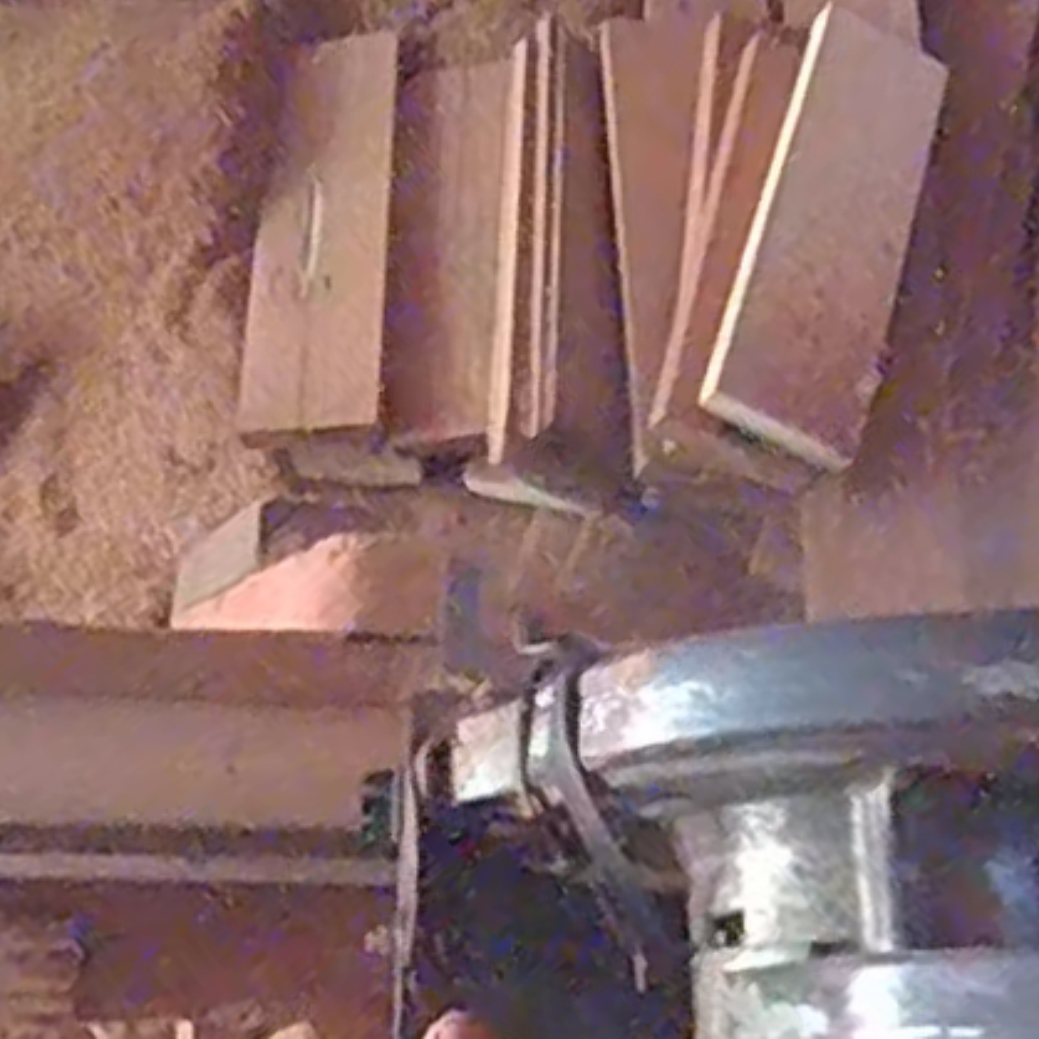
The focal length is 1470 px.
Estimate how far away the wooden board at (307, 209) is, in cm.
126.8
